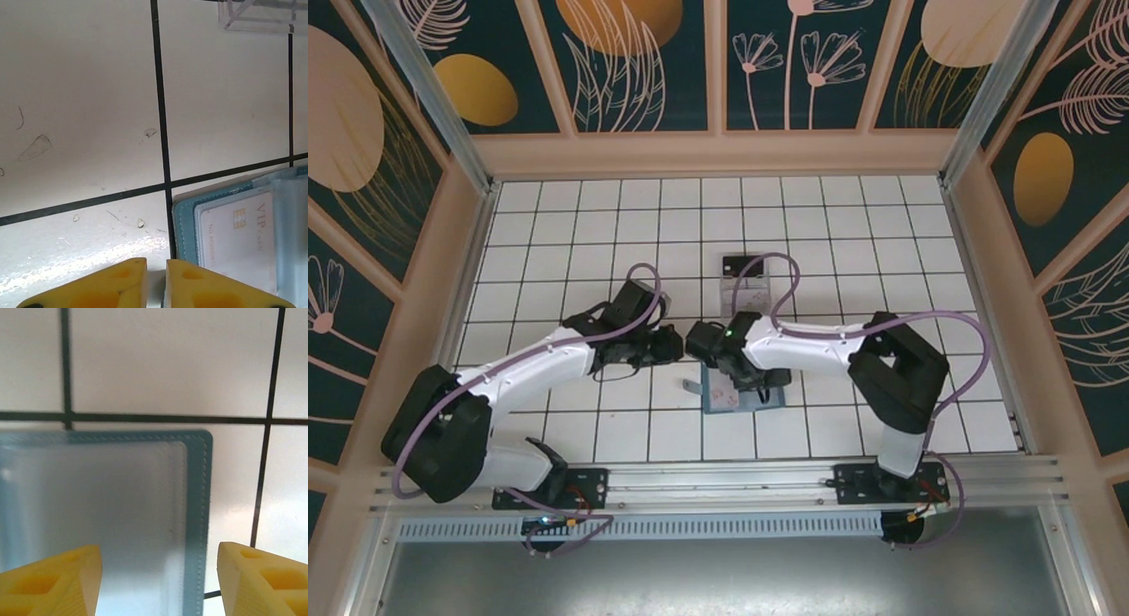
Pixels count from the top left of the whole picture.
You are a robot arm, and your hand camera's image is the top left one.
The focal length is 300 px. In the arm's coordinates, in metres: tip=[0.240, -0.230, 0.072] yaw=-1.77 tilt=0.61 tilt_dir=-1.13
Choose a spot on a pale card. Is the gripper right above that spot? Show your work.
Pale card: at (234, 233)
Where the gripper would land: (92, 219)
Gap right in the picture ≈ 0.087 m
Gap up in the picture ≈ -0.019 m
Picture right, in the arm's axes = (cos(yaw), sin(yaw)) = (cos(-1.77), sin(-1.77)) = (-0.198, -0.980)
Picture up, in the arm's axes = (-sin(yaw), cos(yaw)) = (0.980, -0.198)
Move = gap right × picture right + gap up × picture up = 0.087 × (-0.198, -0.980) + (-0.019) × (0.980, -0.198) = (-0.036, -0.081) m
Target = tip + move = (0.240, -0.230) + (-0.036, -0.081) = (0.204, -0.311) m
Distance to move = √((-0.036)² + (-0.081)²) = 0.089 m
Lined up (within 0.02 m)? 0.089 ≥ 0.02, so no
